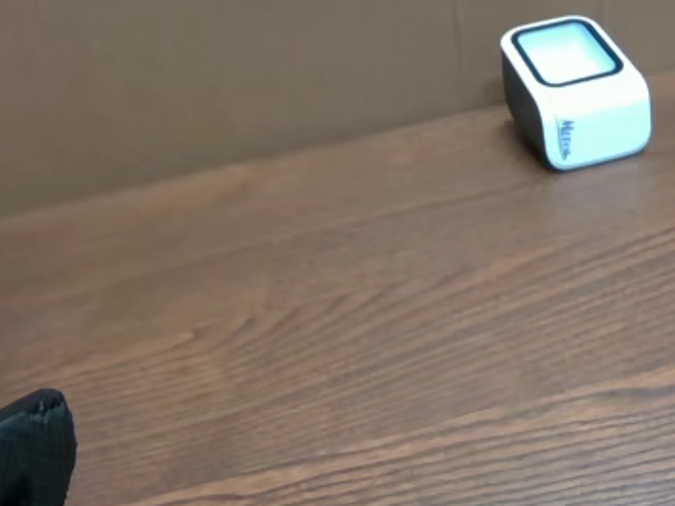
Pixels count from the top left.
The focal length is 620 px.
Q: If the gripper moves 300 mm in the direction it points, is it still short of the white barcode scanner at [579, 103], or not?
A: Yep.
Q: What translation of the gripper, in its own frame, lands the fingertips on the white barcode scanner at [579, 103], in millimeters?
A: It's 147 mm right, 63 mm down and 386 mm forward.
